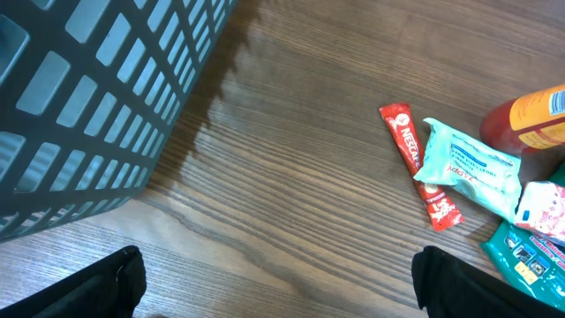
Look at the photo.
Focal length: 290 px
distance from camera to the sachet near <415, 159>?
32.6 cm
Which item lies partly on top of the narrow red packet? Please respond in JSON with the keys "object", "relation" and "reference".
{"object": "pale turquoise packet", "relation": "partly on top of", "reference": "narrow red packet"}
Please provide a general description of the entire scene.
The photo shows a wooden surface with a dark, slotted plastic basket at the upper left. At the right are several colourful packets and part of a container with an orange label. Two dark gripper fingers are visible along the bottom edge.
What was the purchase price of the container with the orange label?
Cannot be determined from the photo.
